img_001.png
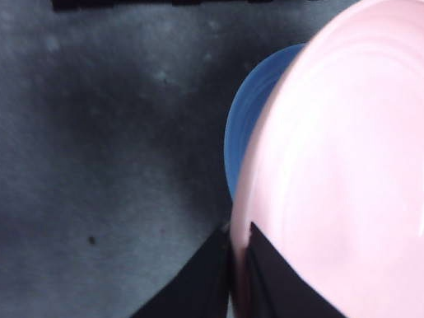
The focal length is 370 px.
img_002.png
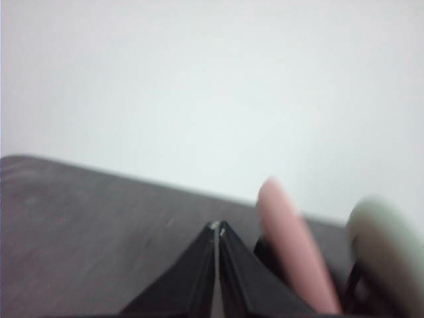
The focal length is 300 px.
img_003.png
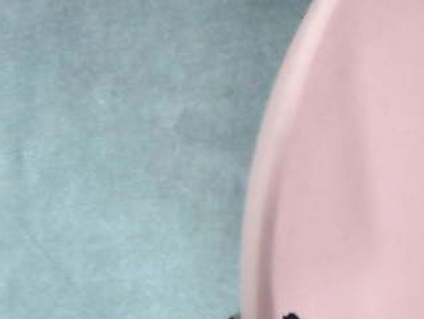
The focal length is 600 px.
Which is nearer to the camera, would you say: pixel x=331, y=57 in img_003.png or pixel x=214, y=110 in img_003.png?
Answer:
Pixel x=331, y=57 in img_003.png.
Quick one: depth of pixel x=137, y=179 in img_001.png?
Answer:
Around 25.9 centimetres.
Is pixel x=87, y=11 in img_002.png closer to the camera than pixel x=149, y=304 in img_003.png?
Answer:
No.
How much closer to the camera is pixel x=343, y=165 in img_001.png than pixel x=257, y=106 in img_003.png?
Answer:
9.8 centimetres.
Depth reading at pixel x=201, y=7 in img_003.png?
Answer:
Around 28.9 centimetres.
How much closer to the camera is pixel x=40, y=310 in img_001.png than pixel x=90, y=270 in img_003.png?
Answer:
9.5 centimetres.
